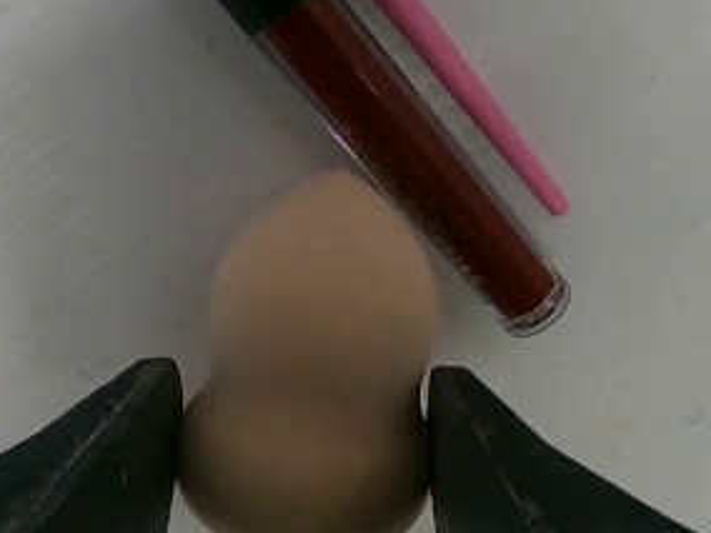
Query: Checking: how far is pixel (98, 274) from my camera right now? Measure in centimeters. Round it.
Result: 15 cm.
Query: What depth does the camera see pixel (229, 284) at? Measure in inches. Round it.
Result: 5 in.
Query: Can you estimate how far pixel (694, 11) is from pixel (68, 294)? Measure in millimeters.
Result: 106 mm.
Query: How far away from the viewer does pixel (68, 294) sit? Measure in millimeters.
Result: 150 mm.
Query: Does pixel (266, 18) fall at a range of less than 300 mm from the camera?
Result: Yep.
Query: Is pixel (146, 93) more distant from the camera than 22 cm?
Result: Nope.
